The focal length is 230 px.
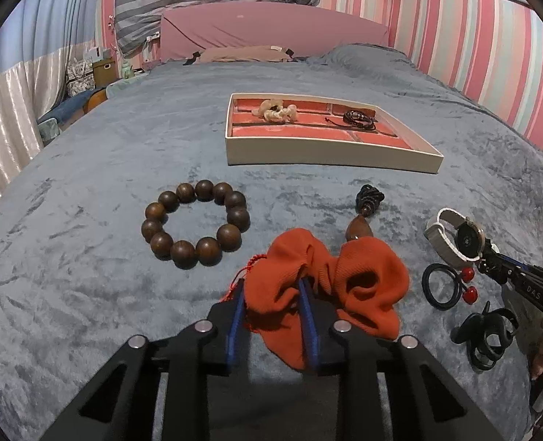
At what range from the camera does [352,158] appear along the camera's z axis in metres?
0.26

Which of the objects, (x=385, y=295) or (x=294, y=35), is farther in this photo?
(x=294, y=35)

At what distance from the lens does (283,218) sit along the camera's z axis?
0.20 meters

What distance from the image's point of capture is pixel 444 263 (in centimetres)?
17.2

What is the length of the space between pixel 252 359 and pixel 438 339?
5.43 inches

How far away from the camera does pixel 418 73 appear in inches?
41.17

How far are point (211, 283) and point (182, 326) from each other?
3.8 centimetres

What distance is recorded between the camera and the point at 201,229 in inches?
7.25

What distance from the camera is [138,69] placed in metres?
1.43

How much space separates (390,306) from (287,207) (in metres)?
0.13

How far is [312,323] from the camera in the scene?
0.08 metres

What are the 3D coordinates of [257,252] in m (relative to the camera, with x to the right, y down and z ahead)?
(-0.011, 0.025, 0.170)

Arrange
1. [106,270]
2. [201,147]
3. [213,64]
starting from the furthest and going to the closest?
[213,64] > [201,147] > [106,270]

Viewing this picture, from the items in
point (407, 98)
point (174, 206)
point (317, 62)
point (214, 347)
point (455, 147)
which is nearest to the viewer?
point (214, 347)

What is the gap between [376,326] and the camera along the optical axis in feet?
0.32

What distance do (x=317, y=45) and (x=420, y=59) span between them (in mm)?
854

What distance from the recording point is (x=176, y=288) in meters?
0.14

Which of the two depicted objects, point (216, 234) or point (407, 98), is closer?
point (216, 234)

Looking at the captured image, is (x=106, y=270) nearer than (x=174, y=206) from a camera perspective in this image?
Yes

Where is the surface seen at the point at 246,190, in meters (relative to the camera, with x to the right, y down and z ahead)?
(-0.025, -0.030, 0.222)

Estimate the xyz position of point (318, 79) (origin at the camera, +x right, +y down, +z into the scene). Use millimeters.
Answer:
(192, -574, 773)

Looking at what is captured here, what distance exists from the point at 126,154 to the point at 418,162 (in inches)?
17.16

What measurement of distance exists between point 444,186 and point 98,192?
18.90 inches
